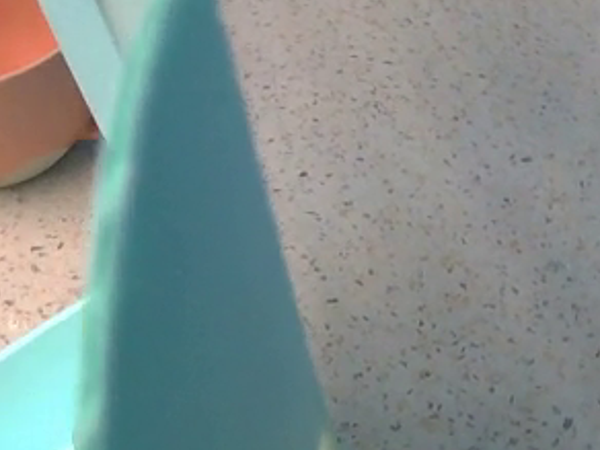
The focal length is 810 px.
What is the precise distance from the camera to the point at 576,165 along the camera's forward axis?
0.382 m

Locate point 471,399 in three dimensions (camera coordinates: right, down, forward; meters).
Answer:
(0.062, 0.063, 0.299)

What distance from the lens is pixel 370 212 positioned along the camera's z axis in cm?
36.0

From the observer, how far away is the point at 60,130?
1.109ft

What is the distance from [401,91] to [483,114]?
0.043 m

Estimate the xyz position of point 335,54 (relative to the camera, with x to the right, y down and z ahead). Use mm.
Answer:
(19, -93, 437)

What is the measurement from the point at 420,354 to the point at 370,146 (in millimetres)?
117

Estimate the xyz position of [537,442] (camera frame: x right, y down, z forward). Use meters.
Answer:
(0.082, 0.076, 0.288)

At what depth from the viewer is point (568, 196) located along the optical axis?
36.9 cm

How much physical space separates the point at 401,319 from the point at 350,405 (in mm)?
44

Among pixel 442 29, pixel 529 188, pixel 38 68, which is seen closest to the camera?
pixel 38 68

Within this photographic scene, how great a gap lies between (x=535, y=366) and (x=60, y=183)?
0.722 ft

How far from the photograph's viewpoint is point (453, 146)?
1.280ft

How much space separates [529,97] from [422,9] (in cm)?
9.3

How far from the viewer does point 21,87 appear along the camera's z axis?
12.01 inches

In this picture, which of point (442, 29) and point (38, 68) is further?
point (442, 29)

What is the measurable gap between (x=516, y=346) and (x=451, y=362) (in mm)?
27

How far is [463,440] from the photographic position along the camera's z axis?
28.8cm

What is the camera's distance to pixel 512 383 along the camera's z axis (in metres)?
0.304

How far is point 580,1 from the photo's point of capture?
1.557ft

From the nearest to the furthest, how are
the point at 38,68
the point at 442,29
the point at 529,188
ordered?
1. the point at 38,68
2. the point at 529,188
3. the point at 442,29

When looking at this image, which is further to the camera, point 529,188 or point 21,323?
point 529,188
